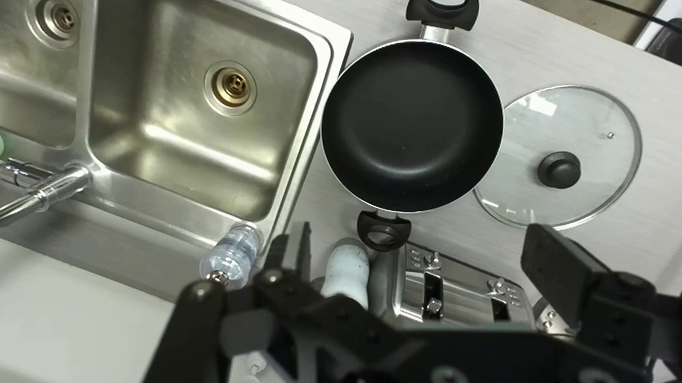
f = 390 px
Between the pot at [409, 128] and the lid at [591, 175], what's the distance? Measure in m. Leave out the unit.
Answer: 0.302
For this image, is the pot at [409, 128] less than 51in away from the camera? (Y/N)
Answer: Y.
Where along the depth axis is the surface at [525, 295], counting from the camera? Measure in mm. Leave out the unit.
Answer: 705
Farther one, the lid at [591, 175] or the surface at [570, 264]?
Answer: lid at [591, 175]
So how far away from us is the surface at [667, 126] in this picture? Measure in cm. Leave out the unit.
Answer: 58.5
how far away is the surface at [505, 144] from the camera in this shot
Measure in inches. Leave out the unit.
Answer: 24.8
